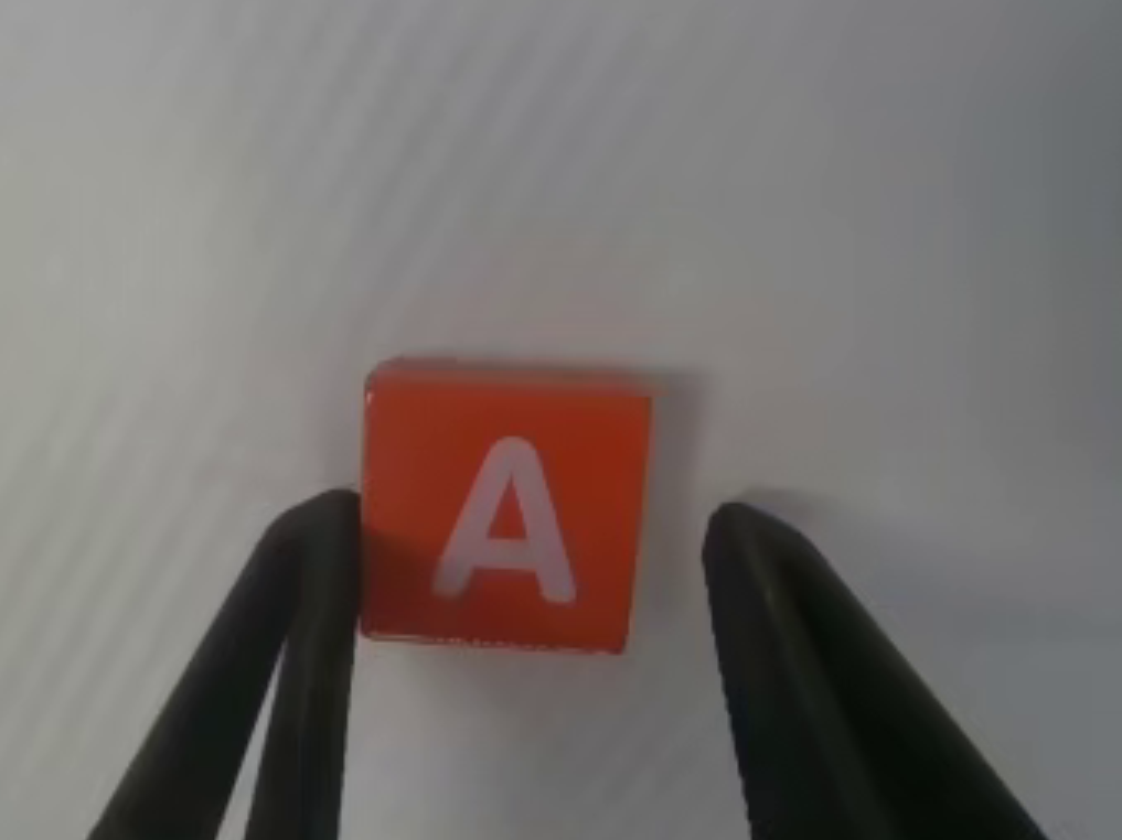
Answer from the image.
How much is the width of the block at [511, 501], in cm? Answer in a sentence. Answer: The block at [511, 501] has a width of 3.0 cm.
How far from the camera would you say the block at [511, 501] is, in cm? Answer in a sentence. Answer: Measured from the camera, the block at [511, 501] is 11.4 cm away.
